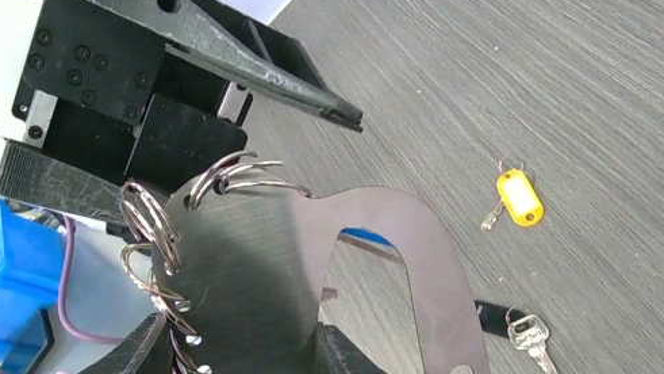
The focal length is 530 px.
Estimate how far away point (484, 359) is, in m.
0.149
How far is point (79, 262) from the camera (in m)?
0.827
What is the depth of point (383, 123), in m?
0.512
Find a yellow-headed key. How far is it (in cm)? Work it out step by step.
Position in the image: (513, 195)
Opposite edges: (507, 171), (534, 226)
Size in pixels = √((534 − 507)² + (226 − 171)²) = 61 px
True size ≈ 4.9 cm
Distance from the camera = focal length × true size ÷ size in pixels = 530 × 4.9 ÷ 61 = 42.6 cm
